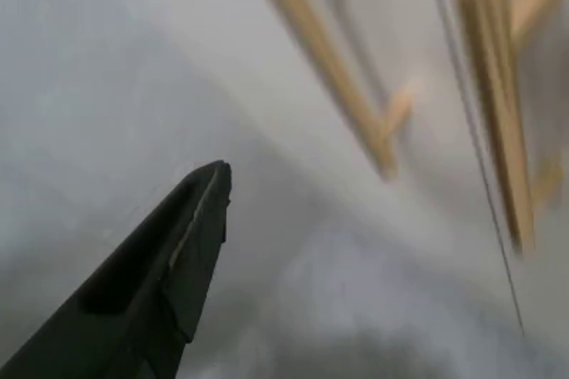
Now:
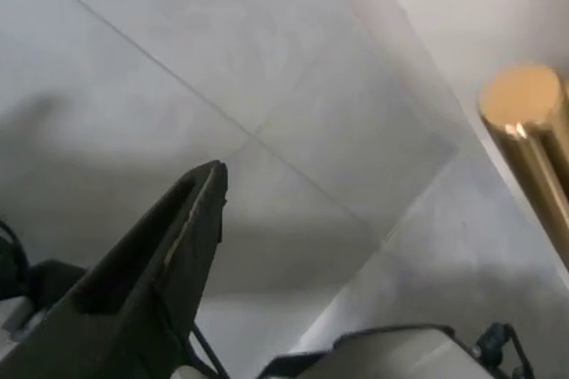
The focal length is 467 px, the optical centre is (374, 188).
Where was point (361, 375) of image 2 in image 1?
out of view
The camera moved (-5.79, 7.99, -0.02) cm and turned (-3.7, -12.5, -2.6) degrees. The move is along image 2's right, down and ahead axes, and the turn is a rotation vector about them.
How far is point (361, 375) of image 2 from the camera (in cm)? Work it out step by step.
Same point in image 1: out of view, so can't triangulate
Depth: about 80.5 cm
